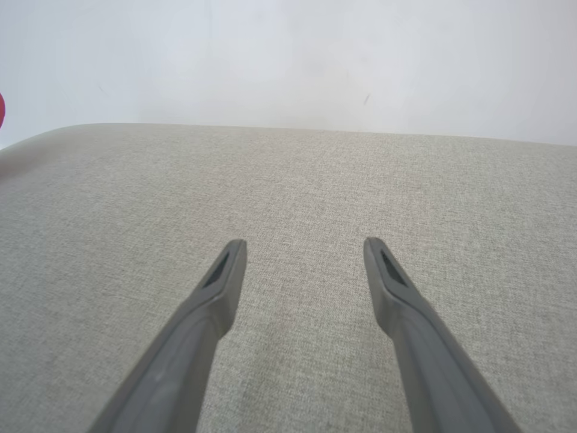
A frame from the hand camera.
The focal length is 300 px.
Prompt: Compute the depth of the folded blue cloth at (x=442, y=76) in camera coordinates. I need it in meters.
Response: I can't answer that: there isn't a folded blue cloth in the photo.

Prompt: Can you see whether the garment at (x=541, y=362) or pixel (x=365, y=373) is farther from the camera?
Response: I don't see any garment in this image.

